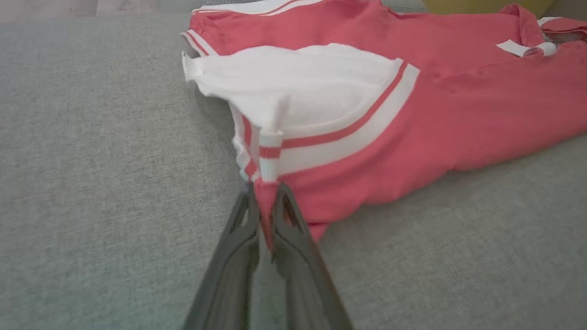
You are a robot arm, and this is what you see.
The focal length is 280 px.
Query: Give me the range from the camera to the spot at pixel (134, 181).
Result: 11.9 cm
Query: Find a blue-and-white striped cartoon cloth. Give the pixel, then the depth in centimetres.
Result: I can't answer that: there isn't a blue-and-white striped cartoon cloth in the photo.
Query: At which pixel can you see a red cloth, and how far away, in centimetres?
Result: (412, 94), 17.7 cm
